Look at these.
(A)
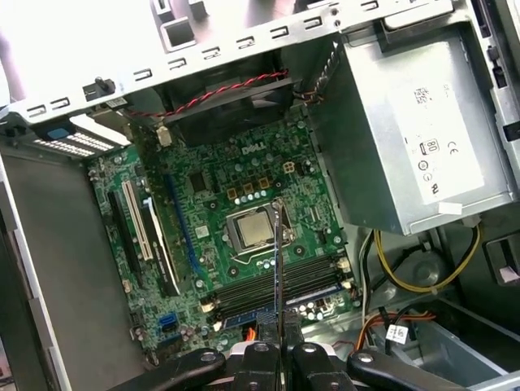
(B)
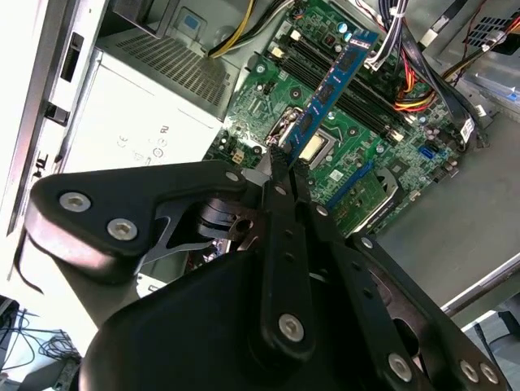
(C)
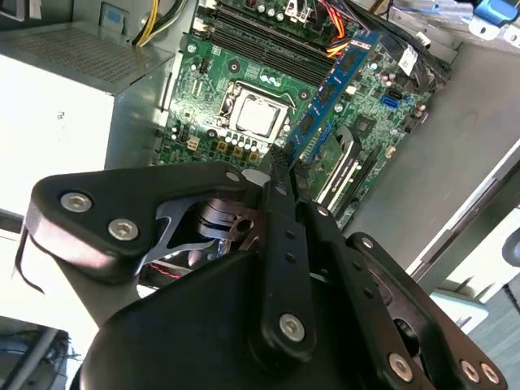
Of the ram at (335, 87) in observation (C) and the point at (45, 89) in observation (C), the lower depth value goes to the ram at (335, 87) in observation (C).
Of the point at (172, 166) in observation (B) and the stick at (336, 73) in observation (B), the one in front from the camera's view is the point at (172, 166) in observation (B).
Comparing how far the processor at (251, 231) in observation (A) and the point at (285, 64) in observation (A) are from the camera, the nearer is the point at (285, 64) in observation (A).
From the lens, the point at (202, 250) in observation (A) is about 13.8 inches away.
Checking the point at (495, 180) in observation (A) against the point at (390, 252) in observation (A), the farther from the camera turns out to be the point at (390, 252) in observation (A).
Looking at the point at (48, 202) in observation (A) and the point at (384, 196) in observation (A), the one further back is the point at (48, 202) in observation (A).
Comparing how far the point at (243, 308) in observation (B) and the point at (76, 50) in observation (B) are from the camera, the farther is the point at (76, 50) in observation (B).
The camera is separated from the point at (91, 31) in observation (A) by 14.5 inches.
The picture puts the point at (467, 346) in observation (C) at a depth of 3.4 inches.
